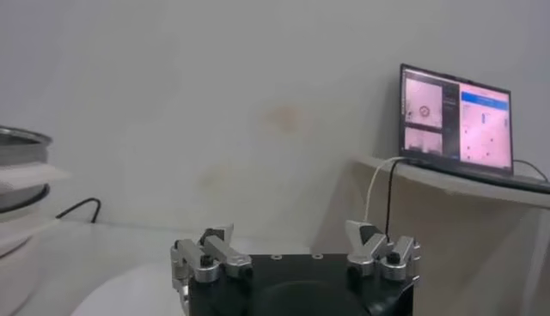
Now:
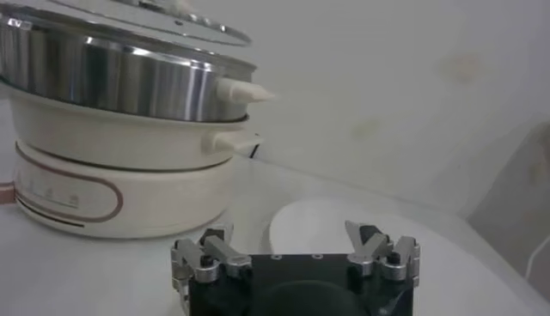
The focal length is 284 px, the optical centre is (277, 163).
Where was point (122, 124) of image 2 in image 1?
out of view
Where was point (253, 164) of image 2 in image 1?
[94, 228]
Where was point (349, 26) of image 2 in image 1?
[182, 85]
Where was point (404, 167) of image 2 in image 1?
[251, 209]
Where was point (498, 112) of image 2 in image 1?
[317, 154]
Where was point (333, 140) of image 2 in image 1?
[180, 193]
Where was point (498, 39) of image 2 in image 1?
[306, 97]
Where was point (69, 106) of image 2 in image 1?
out of view
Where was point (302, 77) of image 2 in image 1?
[140, 134]
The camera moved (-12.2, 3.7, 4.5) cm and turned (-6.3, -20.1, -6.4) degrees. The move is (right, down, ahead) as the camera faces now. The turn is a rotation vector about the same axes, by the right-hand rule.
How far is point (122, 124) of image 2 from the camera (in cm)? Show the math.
Same point in image 1: out of view, so can't triangulate
Estimated depth ≈ 26.6 cm
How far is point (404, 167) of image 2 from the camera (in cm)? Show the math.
Same point in image 1: (251, 209)
Lens distortion: small
Without the rotation = (251, 209) rotated by (6.3, 20.1, 6.4) degrees = (349, 180)
Parallax in x = 349 - 404 = -55 px
Pixels from centre = 349 - 277 = 72 px
Depth = (focal length · move right - pixels from centre · move ahead) / parallax = (284 · (-12.2) - 72 · 4.5) / (-55) = (-3464.8 - 324) / (-55) = -3788.8 / (-55) = 68.9 cm
